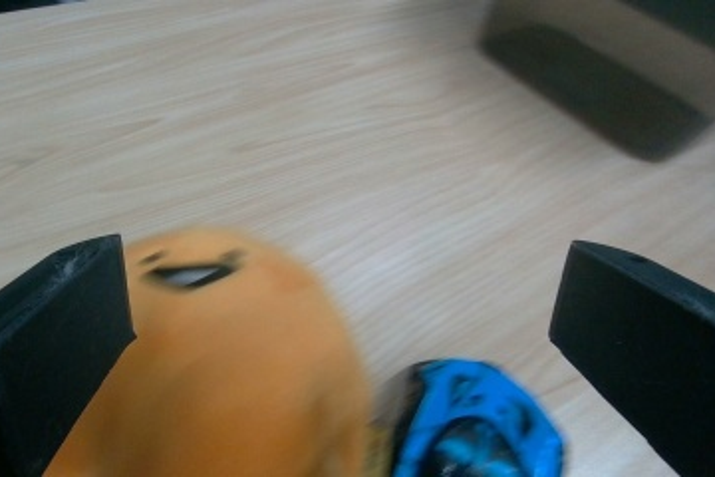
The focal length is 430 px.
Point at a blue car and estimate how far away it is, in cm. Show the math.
Location: (473, 430)
Edge pixels: (400, 418), (547, 418)
Size in the image = 547 - 400 = 147 px
Actual size ≈ 6.6 cm
Distance from the camera = focal length × actual size / size in the image = 430 × 6.6 / 147 = 19.3 cm
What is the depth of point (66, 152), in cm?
29.1
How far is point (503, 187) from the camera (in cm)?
30.5
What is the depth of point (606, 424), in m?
0.21
